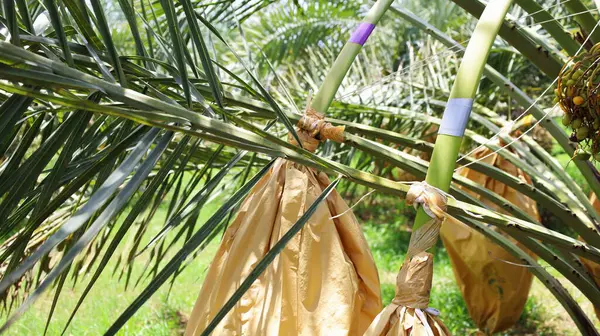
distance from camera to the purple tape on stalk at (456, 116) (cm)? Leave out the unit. 123.6
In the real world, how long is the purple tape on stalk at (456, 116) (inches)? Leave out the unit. 1.9
